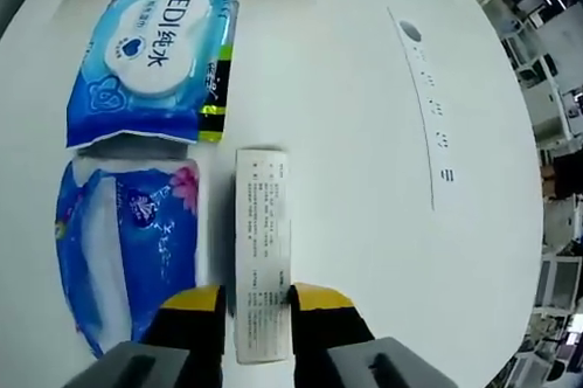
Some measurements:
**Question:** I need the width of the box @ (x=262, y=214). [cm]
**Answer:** 2.8 cm.

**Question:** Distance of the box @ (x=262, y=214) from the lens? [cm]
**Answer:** 13.0 cm.

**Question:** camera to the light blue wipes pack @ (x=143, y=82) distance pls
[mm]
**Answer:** 143 mm.

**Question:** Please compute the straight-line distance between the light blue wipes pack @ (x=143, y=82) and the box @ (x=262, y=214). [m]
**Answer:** 0.115 m.

